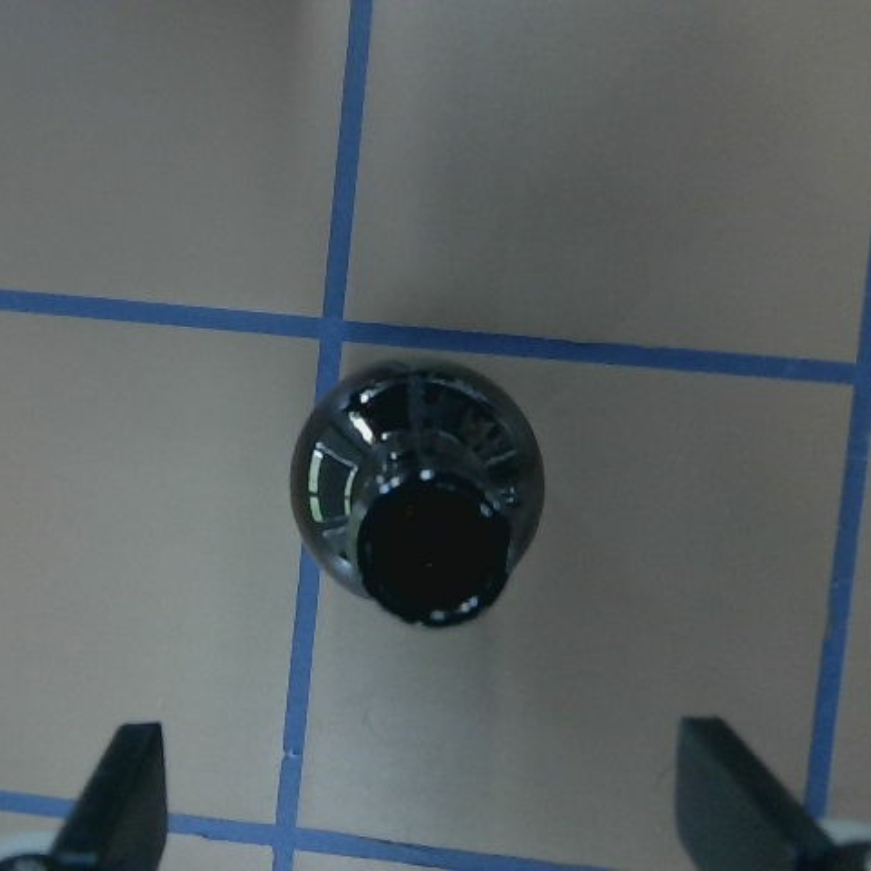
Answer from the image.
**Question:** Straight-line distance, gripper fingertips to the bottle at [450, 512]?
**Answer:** About 5.1 cm from the bottle at [450, 512].

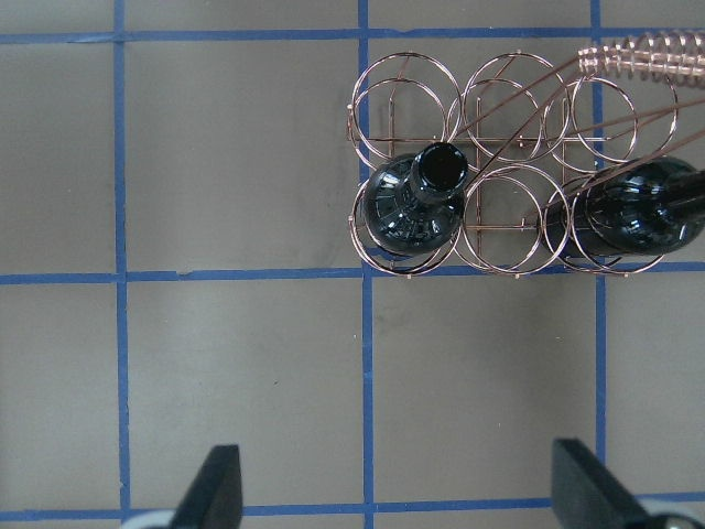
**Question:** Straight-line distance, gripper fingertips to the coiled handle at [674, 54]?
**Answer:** About 17.7 cm from the coiled handle at [674, 54].

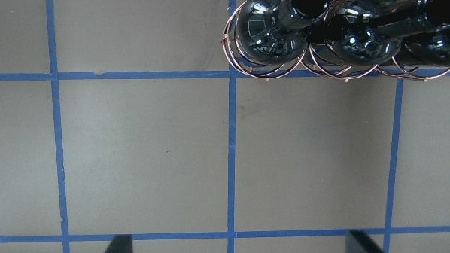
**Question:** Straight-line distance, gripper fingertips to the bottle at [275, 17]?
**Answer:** About 18.6 cm from the bottle at [275, 17].

